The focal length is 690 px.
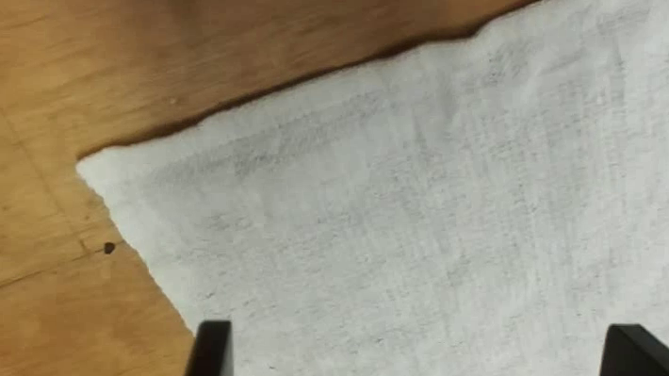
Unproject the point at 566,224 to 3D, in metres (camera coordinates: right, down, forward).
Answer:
(0.114, 0.019, 0.349)

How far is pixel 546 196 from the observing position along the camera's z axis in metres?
0.339

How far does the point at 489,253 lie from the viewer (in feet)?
1.141

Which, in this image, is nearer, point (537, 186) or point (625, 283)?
point (537, 186)

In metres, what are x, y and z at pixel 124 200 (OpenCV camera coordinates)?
(-0.093, 0.005, 0.300)

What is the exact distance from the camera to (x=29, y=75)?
0.271 m

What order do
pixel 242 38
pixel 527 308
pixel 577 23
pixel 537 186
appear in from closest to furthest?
1. pixel 242 38
2. pixel 577 23
3. pixel 537 186
4. pixel 527 308

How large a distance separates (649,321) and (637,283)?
3.1 centimetres

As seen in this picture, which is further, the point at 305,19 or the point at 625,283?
the point at 625,283

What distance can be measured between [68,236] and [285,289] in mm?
105

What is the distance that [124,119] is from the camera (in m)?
0.286

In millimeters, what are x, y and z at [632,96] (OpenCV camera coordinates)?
(132, -40, 322)

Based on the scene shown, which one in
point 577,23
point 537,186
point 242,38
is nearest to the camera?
point 242,38

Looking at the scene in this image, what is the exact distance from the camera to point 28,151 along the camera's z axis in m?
0.284

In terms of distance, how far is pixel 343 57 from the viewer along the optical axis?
29.2cm

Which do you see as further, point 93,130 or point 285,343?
point 285,343

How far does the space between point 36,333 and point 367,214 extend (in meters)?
0.170

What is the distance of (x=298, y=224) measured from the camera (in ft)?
1.054

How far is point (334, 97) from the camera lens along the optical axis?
295 millimetres

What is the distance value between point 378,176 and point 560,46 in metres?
0.093

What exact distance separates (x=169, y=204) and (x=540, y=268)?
0.190 meters

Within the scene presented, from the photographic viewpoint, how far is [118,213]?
0.993 feet

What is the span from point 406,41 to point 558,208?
11.6 cm
